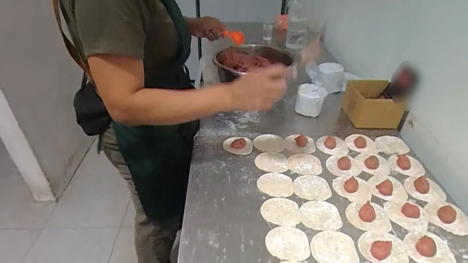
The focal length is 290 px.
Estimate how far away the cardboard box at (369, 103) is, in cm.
86.8
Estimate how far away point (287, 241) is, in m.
0.547
